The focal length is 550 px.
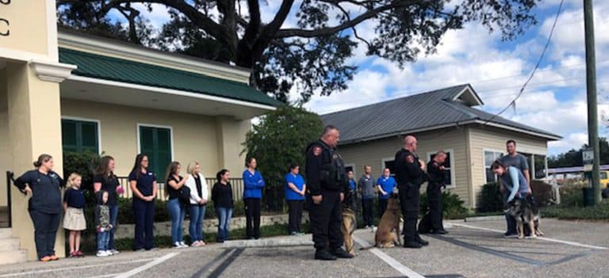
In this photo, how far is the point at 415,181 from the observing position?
8.68 m

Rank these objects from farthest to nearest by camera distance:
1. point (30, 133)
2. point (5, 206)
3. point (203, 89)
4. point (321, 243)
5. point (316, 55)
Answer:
point (316, 55) → point (203, 89) → point (5, 206) → point (30, 133) → point (321, 243)

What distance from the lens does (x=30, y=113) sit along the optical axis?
9.70 metres

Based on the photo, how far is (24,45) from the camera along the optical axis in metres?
9.90

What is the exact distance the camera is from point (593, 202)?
15.8m

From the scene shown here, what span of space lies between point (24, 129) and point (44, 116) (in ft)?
1.35

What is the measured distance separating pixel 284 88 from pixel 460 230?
1701cm

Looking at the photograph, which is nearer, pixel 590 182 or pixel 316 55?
pixel 590 182

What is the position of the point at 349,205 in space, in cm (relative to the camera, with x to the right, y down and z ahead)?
(67, 100, 826)

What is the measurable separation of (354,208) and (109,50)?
9.34m

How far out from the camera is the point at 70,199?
970cm

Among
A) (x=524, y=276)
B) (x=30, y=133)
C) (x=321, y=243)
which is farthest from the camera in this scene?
(x=30, y=133)

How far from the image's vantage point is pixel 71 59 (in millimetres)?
13188

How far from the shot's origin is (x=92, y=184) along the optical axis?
11391 mm

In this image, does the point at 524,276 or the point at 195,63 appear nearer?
the point at 524,276

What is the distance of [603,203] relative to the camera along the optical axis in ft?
53.2

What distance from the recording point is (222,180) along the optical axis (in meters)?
11.8

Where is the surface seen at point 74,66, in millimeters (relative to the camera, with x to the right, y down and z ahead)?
(-4357, -1370, 10430)

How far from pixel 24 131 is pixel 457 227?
913cm

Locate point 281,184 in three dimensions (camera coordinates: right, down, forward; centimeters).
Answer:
(-66, 127, 1550)

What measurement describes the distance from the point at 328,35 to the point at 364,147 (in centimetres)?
524

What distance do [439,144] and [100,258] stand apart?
619 inches

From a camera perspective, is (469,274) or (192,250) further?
(192,250)
